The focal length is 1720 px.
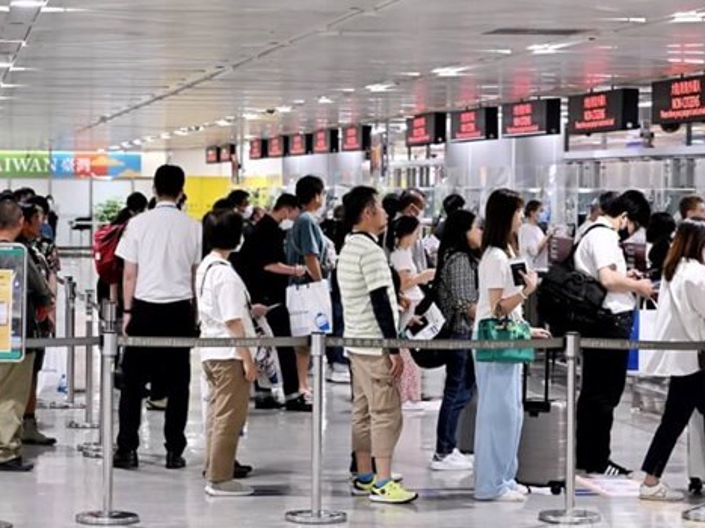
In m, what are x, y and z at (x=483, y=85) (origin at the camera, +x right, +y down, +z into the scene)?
(1.70, -2.32, 22.35)

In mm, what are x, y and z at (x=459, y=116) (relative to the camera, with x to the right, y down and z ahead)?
(1718, -2360, 27602)

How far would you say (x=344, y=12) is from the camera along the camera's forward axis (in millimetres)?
14546

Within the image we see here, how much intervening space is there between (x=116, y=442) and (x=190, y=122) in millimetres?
23490

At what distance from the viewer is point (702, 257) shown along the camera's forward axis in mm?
10578

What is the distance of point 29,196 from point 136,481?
647 cm

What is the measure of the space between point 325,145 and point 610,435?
23.7 meters

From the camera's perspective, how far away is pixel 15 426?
38.1 feet

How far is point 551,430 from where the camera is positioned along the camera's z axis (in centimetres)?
1088

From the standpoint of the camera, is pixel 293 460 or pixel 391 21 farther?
pixel 391 21

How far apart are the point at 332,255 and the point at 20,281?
523 cm

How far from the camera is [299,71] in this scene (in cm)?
2091

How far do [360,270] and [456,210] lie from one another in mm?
1293

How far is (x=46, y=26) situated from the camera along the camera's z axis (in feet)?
50.6

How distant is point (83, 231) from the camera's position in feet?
157

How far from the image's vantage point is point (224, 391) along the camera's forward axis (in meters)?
10.5

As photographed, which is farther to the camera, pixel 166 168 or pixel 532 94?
pixel 532 94

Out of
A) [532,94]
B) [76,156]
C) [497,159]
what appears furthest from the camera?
[76,156]

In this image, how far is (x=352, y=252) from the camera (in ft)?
33.6

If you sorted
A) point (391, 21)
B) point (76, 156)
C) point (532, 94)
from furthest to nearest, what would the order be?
1. point (76, 156)
2. point (532, 94)
3. point (391, 21)

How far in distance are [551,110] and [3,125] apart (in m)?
15.8

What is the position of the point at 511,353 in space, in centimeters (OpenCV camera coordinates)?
(94, 53, 1031)

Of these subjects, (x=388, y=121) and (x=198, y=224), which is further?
(x=388, y=121)
